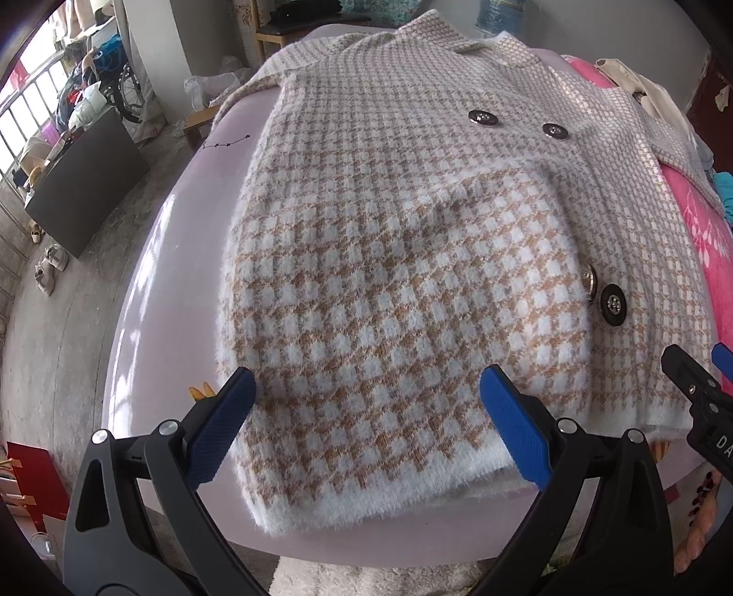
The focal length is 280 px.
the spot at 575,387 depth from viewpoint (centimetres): 9.6
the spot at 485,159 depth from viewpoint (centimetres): 17.0
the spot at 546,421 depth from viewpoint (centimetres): 6.8
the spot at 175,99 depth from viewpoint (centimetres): 95.0
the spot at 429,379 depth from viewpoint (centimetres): 11.9
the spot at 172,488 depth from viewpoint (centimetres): 4.0
